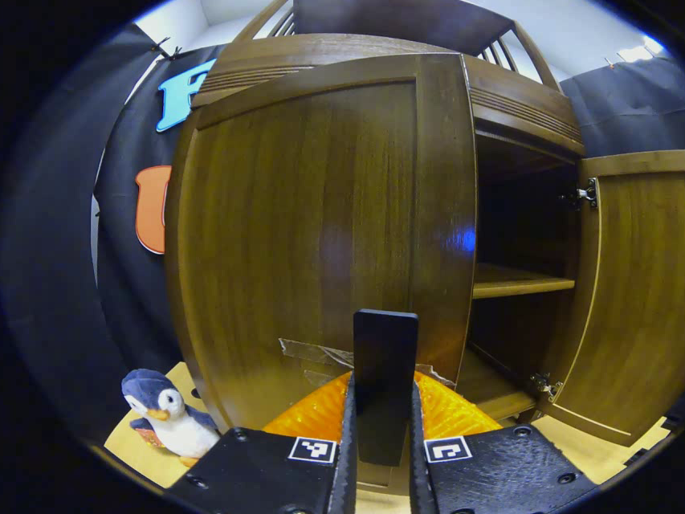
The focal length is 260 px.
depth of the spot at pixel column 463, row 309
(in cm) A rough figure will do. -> 12 centimetres
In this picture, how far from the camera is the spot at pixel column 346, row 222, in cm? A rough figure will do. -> 15 centimetres
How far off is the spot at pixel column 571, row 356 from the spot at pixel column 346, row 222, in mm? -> 400 millimetres
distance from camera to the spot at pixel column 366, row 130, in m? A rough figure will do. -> 0.14 metres
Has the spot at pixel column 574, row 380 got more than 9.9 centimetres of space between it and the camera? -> Yep
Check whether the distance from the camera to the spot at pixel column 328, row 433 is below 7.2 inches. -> Yep
